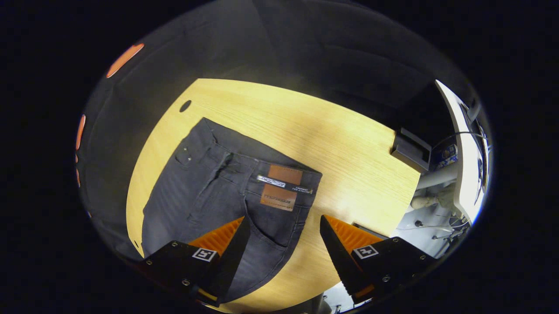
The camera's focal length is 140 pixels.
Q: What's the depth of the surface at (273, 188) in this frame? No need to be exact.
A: 180 mm.
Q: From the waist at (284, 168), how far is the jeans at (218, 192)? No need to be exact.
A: 116 mm.
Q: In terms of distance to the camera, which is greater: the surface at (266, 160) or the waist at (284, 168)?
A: The surface at (266, 160).
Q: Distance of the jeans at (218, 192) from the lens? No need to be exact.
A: 205 mm.
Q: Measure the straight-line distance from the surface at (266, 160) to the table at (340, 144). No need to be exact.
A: 124 mm.
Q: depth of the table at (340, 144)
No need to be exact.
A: 207 mm.
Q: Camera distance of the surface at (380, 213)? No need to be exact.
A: 155 mm.
